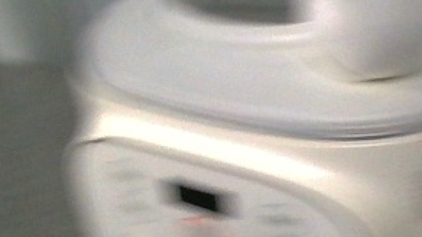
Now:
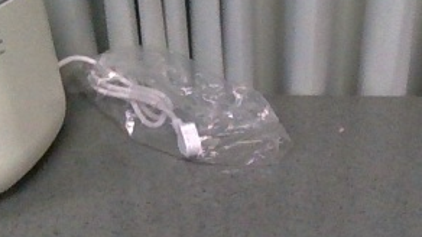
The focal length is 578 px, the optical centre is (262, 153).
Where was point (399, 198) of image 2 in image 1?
out of view
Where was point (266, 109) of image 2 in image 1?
out of view
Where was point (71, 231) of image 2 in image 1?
out of view
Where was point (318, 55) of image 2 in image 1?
out of view
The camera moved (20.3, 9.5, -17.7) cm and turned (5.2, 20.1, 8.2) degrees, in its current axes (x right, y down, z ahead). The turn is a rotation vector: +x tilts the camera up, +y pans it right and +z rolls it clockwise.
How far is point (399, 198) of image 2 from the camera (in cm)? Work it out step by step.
In image 1: out of view, so can't triangulate
Depth ≈ 50.0 cm
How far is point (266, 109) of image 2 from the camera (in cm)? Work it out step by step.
In image 1: out of view, so can't triangulate
Depth ≈ 56.7 cm
